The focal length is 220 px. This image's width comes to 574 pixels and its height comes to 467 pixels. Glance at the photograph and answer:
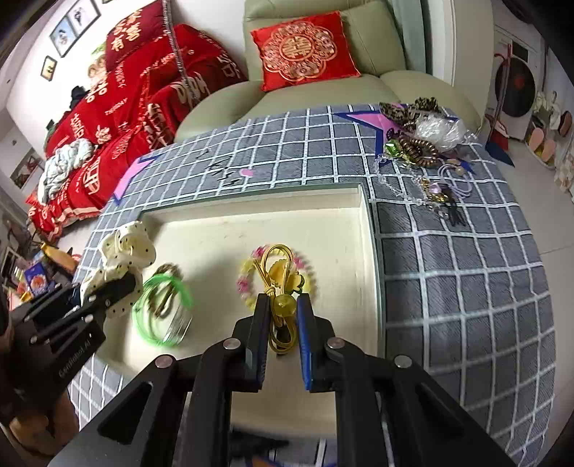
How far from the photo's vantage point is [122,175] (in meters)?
0.97

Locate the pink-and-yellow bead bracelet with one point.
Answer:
(246,286)

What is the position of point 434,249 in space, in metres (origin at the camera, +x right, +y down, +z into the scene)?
(0.141, 0.014, 0.179)

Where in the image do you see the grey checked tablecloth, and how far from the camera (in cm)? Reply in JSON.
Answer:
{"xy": [451, 270], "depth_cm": 16.4}

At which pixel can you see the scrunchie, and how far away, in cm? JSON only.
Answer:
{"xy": [125, 248], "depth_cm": 15.2}

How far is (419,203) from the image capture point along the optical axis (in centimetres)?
21.2

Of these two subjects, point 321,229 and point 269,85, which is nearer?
point 321,229

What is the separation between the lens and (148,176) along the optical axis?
398mm

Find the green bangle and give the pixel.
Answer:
[164,306]

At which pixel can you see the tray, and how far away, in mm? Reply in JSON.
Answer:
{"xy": [365, 230], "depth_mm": 190}

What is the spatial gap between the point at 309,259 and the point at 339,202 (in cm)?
6.7

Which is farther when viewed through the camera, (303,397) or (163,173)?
(163,173)

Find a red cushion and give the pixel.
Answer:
[306,52]

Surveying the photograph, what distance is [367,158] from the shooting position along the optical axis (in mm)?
267

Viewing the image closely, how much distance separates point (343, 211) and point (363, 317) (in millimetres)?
110

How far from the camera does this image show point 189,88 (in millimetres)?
741

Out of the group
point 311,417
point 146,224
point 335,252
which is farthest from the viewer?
point 146,224

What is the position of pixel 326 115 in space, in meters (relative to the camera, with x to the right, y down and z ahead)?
(0.070, -0.207, 0.349)

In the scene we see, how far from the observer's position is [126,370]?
0.551ft

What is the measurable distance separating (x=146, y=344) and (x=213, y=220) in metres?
0.17

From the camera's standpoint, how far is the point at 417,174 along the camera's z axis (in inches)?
9.19

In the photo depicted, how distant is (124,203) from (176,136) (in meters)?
0.41

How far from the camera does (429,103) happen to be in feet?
0.80
